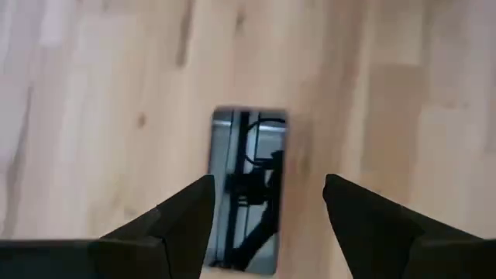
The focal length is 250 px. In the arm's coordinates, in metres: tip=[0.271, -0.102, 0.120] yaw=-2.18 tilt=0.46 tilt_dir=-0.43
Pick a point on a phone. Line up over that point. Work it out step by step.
Phone: at (246, 186)
Going straight down, the gripper lands at: (273, 176)
Error right in the picture ≈ -0.025 m
Error up in the picture ≈ -0.009 m
Picture right, in the arm's axes = (cos(yaw), sin(yaw)) = (cos(-2.18), sin(-2.18)) = (-0.572, -0.820)
Picture up, in the arm's axes = (-sin(yaw), cos(yaw)) = (0.820, -0.572)
Move = error right × picture right + error up × picture up = -0.025 × (-0.572, -0.820) + (-0.009) × (0.820, -0.572) = (0.007, 0.026) m
Goal = tip + move = (0.271, -0.102) + (0.007, 0.026) = (0.278, -0.076) m
Length of the move = √(0.007² + 0.026²) = 0.027 m
Lined up before moving (within 0.02 m)? 0.027 ≥ 0.02, so no
